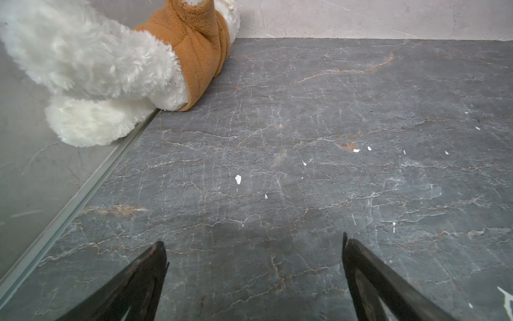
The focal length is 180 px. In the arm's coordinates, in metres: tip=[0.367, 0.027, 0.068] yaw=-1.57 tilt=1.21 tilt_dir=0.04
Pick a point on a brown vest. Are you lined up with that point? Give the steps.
Brown vest: pixel (187, 27)
Going straight down, the gripper lands at: (261, 277)
Gap right in the picture ~ -0.073 m
Gap up in the picture ~ 0.213 m
Picture right, in the arm's axes = (cos(yaw), sin(yaw)) = (cos(-1.57), sin(-1.57)) = (0.001, -1.000)
Picture up, in the arm's axes = (-sin(yaw), cos(yaw)) = (1.000, 0.001)
Move = gap right * picture right + gap up * picture up = -0.073 * (0.001, -1.000) + 0.213 * (1.000, 0.001) = (0.213, 0.073) m
Target = tip + move = (0.367, 0.027) + (0.213, 0.073) = (0.580, 0.100) m
Length of the move = sqrt(0.213**2 + 0.073**2) = 0.225 m
Lined up (within 0.02 m)? 0.225 >= 0.02, so no
